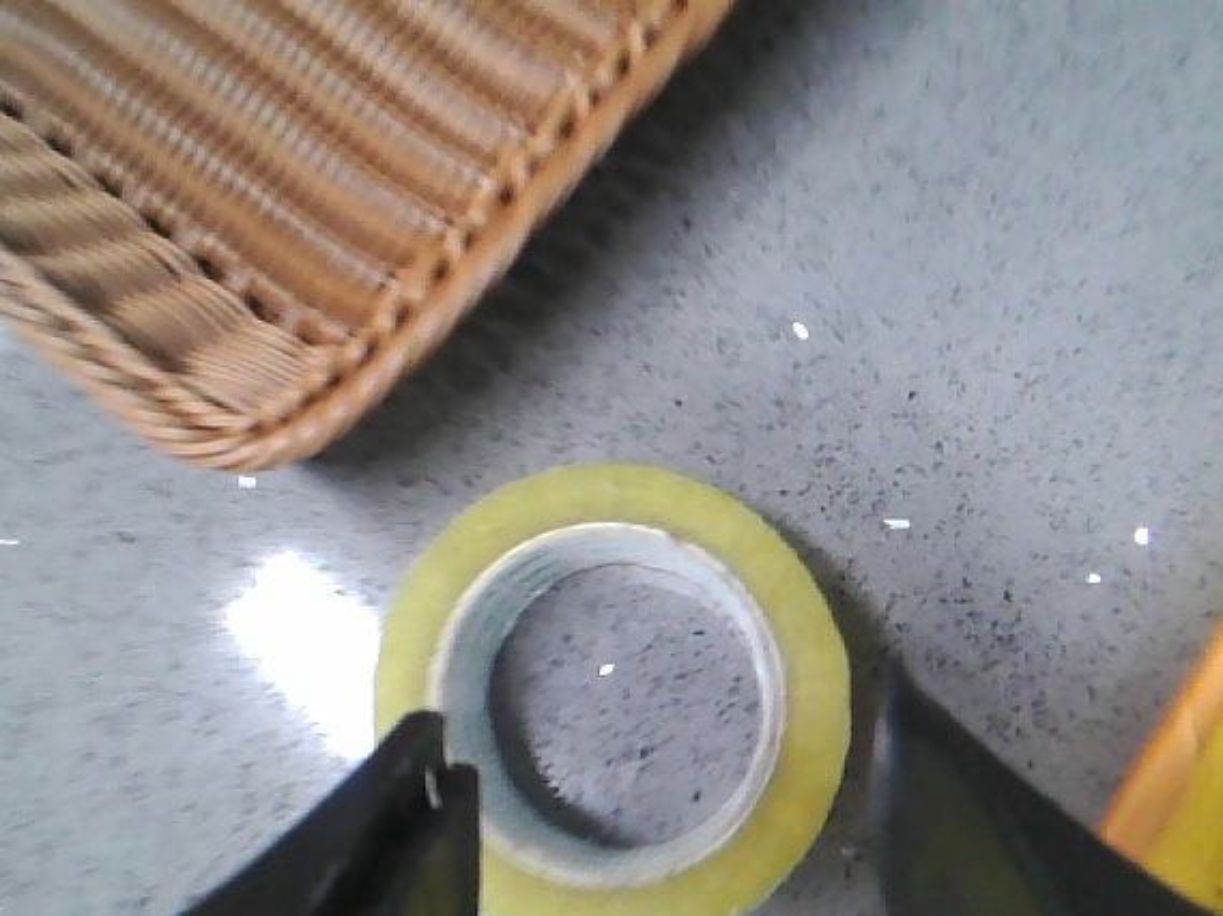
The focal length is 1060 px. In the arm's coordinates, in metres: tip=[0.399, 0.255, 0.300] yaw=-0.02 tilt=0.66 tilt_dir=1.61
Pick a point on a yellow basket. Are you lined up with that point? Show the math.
Yellow basket: pixel (1196, 807)
Going straight down, the gripper lands at: (701, 805)
Error right in the image ≈ 0.105 m
Error up in the image ≈ -0.003 m
Image right, in the arm's axes = (cos(yaw), sin(yaw)) = (cos(-0.02), sin(-0.02)) = (1.000, -0.020)
Image up, in the arm's axes = (-sin(yaw), cos(yaw)) = (0.020, 1.000)
Move = error right × image right + error up × image up = 0.105 × (1.000, -0.020) + (-0.003) × (0.020, 1.000) = (0.105, -0.005) m
Goal = tip + move = (0.399, 0.255) + (0.105, -0.005) = (0.504, 0.250) m
Distance to move = √(0.105² + (-0.005)²) = 0.105 m
Lined up (within 0.02 m)? 0.105 ≥ 0.02, so no
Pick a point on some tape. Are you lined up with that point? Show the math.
Tape: pixel (570, 891)
Going straight down, the gripper lands at: (701, 805)
Error right in the image ≈ -0.029 m
Error up in the image ≈ -0.018 m
Image right, in the arm's axes = (cos(yaw), sin(yaw)) = (cos(-0.02), sin(-0.02)) = (1.000, -0.020)
Image up, in the arm's axes = (-sin(yaw), cos(yaw)) = (0.020, 1.000)
Move = error right × image right + error up × image up = -0.029 × (1.000, -0.020) + (-0.018) × (0.020, 1.000) = (-0.029, -0.017) m
Goal = tip + move = (0.399, 0.255) + (-0.029, -0.017) = (0.370, 0.238) m
Distance to move = √((-0.029)² + (-0.017)²) = 0.034 m
Lined up (within 0.02 m)? 0.034 ≥ 0.02, so no
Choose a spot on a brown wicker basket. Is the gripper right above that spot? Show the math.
Brown wicker basket: pixel (246, 205)
Going straight down, the gripper lands at: (701, 805)
Error right in the image ≈ -0.124 m
Error up in the image ≈ 0.169 m
Image right, in the arm's axes = (cos(yaw), sin(yaw)) = (cos(-0.02), sin(-0.02)) = (1.000, -0.020)
Image up, in the arm's axes = (-sin(yaw), cos(yaw)) = (0.020, 1.000)
Move = error right × image right + error up × image up = -0.124 × (1.000, -0.020) + 0.169 × (0.020, 1.000) = (-0.121, 0.171) m
Goal = tip + move = (0.399, 0.255) + (-0.121, 0.171) = (0.278, 0.426) m
Distance to move = √((-0.121)² + 0.171²) = 0.209 m
Lined up (within 0.02 m)? 0.209 ≥ 0.02, so no
